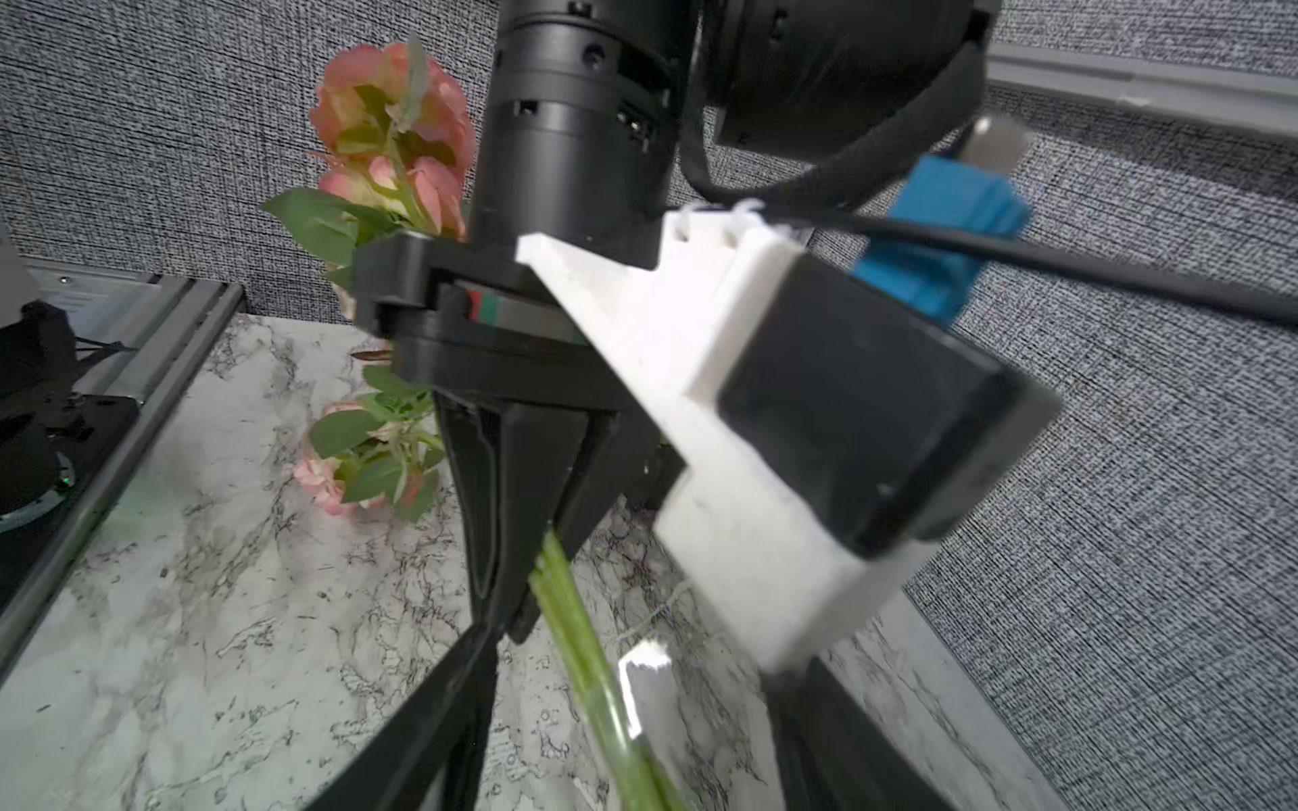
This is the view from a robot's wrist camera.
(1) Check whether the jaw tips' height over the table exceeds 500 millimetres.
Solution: No.
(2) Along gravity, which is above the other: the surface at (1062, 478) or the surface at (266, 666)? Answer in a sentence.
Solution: It's the surface at (1062, 478).
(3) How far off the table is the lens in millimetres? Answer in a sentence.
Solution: It's 345 millimetres up.
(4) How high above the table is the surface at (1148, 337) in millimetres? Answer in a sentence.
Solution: It's 322 millimetres up.
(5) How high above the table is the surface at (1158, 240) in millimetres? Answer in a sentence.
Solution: Its height is 389 millimetres.
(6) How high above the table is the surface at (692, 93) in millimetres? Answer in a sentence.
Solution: Its height is 349 millimetres.
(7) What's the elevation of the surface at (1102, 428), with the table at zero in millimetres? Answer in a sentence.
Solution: Its height is 244 millimetres.
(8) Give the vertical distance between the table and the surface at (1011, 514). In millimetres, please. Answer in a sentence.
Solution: It's 133 millimetres up.
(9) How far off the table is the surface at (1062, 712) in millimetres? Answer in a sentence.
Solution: It's 36 millimetres up.
